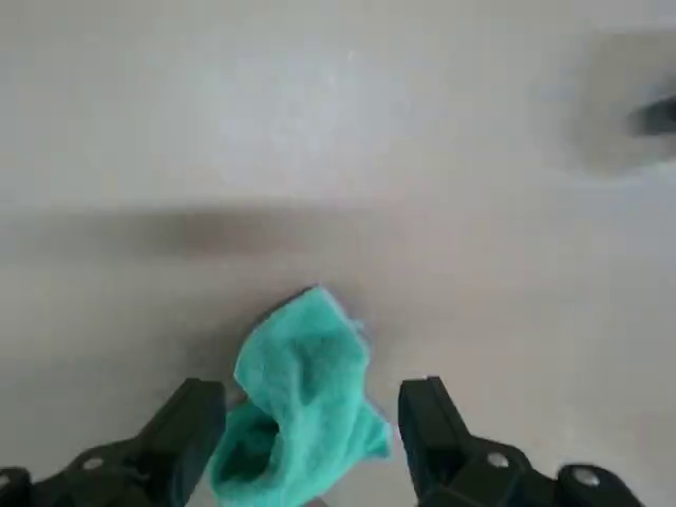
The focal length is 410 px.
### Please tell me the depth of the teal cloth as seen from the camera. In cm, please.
22.6 cm

